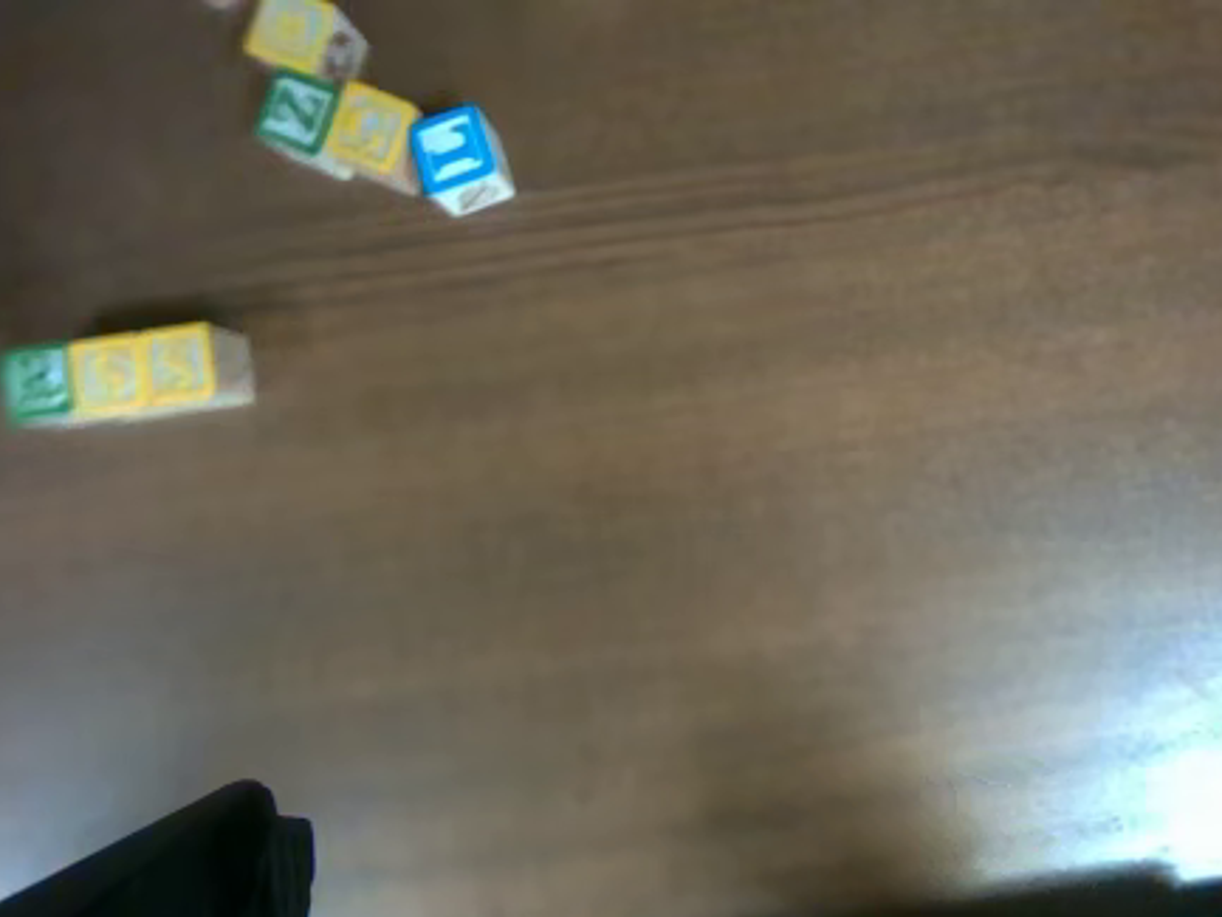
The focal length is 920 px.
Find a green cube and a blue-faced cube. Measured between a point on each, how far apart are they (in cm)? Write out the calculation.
Green cube: at (297, 117), depth ≈ 38.1 cm
Blue-faced cube: at (461, 159), depth ≈ 37.8 cm
Gap in the image plane ≈ 7.2 cm
Depth gap = 38.1 − 37.8 = 0.3 cm
Straight-line distance = √(gap in the image plane² + depth gap²) = √(7.2² + 0.3²) = 7.2 cm
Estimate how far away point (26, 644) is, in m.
0.421
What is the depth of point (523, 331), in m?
0.408
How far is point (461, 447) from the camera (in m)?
0.410
